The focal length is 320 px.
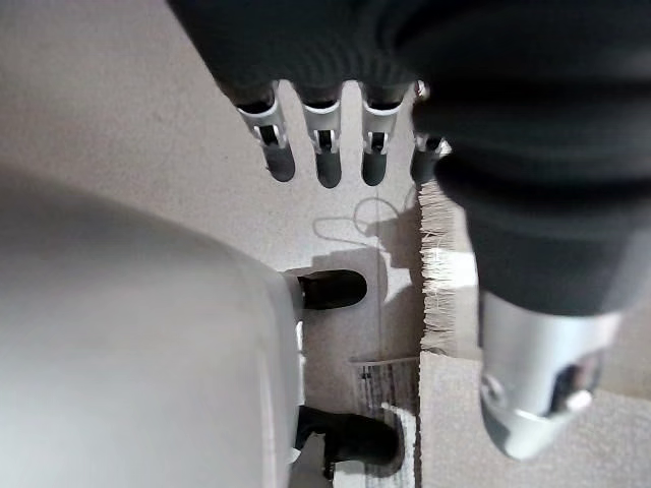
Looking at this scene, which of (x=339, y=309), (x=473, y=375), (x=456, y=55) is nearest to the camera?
(x=456, y=55)

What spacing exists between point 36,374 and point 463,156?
0.480 ft

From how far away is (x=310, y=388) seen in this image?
1.988ft

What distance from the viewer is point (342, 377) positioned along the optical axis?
1.965 ft

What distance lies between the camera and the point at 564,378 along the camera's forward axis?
8.5 centimetres

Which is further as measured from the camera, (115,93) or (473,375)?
(115,93)

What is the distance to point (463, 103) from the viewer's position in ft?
0.197

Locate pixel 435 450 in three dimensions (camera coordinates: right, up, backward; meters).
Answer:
(0.111, -0.203, -0.343)

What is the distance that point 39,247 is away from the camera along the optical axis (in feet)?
0.423

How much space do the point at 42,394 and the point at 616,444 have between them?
0.361m

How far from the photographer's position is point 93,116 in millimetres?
639

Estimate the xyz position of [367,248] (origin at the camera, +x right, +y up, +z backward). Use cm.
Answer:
(6.6, 2.6, -59.8)

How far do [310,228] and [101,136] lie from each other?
18.05 inches

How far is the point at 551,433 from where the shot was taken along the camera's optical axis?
104 mm

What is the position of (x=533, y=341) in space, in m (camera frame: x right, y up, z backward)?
(0.051, -0.020, -0.082)

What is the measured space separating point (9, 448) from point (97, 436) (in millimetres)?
26

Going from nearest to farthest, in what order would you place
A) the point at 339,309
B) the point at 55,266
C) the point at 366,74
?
the point at 366,74 → the point at 55,266 → the point at 339,309

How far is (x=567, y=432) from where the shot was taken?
0.271 metres

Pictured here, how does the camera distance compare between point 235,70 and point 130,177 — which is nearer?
point 235,70

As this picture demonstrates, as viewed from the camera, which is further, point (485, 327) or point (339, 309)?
point (339, 309)

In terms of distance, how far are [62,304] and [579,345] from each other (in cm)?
17.1

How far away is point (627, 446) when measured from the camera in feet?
0.791

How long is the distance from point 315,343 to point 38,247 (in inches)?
20.09
